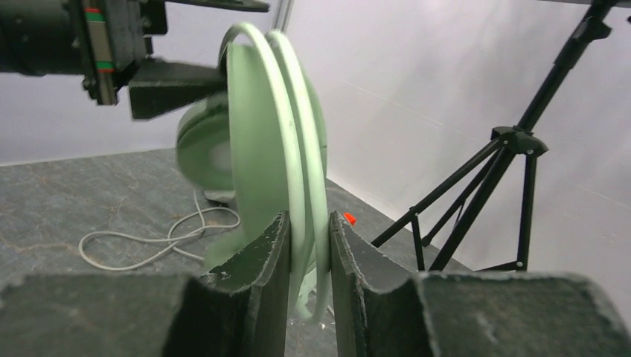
range to the point at (88, 146) ... 66.1 cm.
the point at (423, 317) distance from viewpoint ... 3.2 cm.
lens-to-point at (308, 134) distance ... 13.4 cm.
the point at (392, 255) distance from viewpoint ... 61.3 cm.
straight-line distance the point at (308, 134) to the point at (392, 255) ... 52.8 cm.
Distance (the point at (114, 83), the point at (577, 132)) ... 67.2 cm.
which nearer the point at (577, 132) or the point at (114, 83) ... The point at (114, 83).
the point at (73, 226) camera distance ... 43.8 cm.
